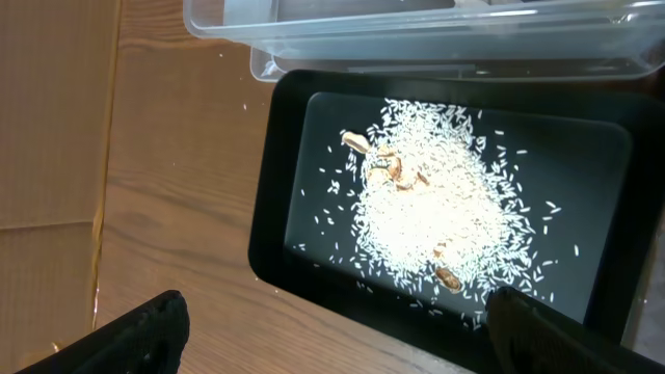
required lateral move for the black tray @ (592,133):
Right
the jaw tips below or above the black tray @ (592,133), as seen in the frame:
Below
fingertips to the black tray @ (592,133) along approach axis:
14.2 cm
